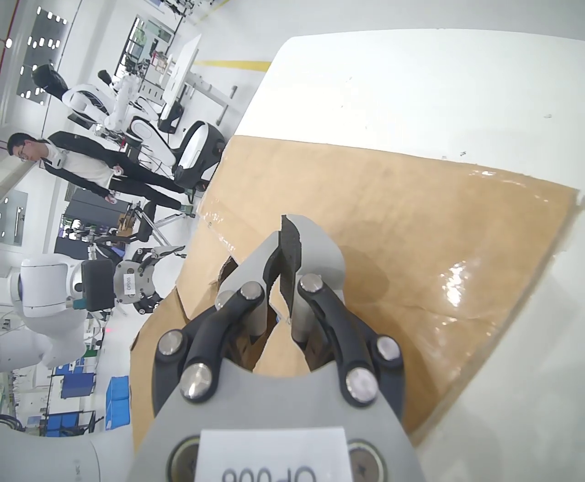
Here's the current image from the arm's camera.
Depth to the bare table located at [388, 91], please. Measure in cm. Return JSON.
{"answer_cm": 30.8}
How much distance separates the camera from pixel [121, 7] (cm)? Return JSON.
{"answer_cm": 446.2}
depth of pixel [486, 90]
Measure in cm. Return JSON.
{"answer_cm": 21.4}
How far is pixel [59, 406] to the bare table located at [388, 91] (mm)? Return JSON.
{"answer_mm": 6355}
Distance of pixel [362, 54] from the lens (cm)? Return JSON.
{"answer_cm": 36.2}
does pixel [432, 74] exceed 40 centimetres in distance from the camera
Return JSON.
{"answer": false}
